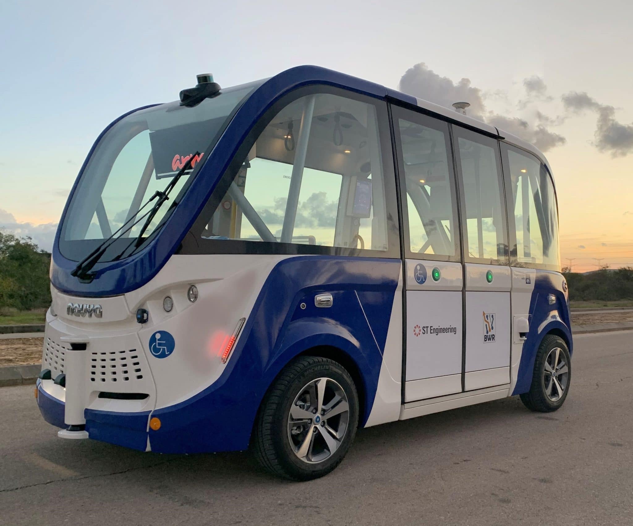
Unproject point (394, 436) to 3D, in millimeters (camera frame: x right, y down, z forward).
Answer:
(656, 1466, 5648)

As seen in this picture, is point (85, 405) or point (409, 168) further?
point (409, 168)

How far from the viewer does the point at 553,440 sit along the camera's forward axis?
574cm

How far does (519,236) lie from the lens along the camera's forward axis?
673 cm

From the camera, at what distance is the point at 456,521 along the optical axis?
12.0ft

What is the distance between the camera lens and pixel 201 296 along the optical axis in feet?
12.8

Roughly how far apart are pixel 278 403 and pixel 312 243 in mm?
1086

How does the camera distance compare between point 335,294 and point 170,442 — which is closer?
point 170,442

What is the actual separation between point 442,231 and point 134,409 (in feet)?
9.72

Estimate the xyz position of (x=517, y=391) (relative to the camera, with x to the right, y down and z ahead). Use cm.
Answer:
(197, 126, 655)

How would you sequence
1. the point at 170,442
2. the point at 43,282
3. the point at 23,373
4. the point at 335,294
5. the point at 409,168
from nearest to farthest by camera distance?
1. the point at 170,442
2. the point at 335,294
3. the point at 409,168
4. the point at 23,373
5. the point at 43,282

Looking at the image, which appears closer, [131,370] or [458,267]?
[131,370]

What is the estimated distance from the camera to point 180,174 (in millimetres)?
4207

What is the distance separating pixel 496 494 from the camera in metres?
4.14

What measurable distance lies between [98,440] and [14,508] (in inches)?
21.7

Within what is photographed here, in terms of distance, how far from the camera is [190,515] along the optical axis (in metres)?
3.60

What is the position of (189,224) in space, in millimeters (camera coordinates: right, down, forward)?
(-747, -223, 3932)

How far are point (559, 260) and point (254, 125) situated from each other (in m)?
4.57

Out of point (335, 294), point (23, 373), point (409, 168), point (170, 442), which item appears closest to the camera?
point (170, 442)

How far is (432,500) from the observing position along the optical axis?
13.1 feet

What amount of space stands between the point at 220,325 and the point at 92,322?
0.84 meters

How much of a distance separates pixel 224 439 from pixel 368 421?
4.17 feet

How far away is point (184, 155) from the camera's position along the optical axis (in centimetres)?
446
